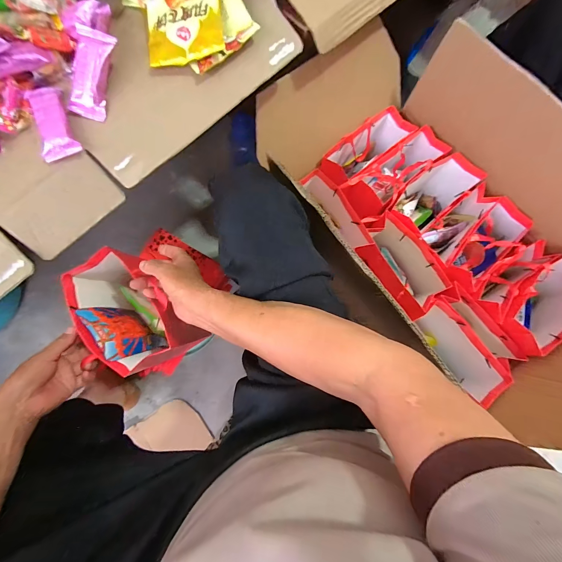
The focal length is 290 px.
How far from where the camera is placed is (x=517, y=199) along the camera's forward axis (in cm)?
59.8

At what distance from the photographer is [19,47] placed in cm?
34.5

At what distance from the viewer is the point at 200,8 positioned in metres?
0.372

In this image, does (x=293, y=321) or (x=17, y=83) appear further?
(x=17, y=83)

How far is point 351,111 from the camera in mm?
792

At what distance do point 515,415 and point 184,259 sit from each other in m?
0.545

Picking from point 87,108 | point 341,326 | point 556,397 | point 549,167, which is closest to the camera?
point 341,326

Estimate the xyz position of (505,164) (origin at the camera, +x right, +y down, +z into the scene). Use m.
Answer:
(0.440, -0.229, 0.573)

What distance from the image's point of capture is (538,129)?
0.492 metres

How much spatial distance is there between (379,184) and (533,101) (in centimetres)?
27.1

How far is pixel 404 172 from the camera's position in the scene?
2.067ft

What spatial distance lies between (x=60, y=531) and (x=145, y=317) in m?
0.286

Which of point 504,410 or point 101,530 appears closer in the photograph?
point 101,530

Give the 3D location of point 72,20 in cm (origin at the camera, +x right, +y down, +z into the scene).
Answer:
(-25.6, -32.1, 36.1)

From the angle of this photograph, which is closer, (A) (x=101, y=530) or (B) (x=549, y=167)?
(A) (x=101, y=530)

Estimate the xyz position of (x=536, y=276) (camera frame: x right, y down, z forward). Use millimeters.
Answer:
(461, -9, 528)

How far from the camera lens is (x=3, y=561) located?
0.312 metres

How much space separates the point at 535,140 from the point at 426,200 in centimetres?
23.8

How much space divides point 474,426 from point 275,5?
1.799 ft

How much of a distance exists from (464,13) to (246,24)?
107.7 cm

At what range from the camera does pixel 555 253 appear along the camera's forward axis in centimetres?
55.0

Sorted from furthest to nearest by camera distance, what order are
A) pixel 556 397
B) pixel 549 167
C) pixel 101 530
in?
1. pixel 549 167
2. pixel 556 397
3. pixel 101 530

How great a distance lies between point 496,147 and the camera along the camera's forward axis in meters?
0.566
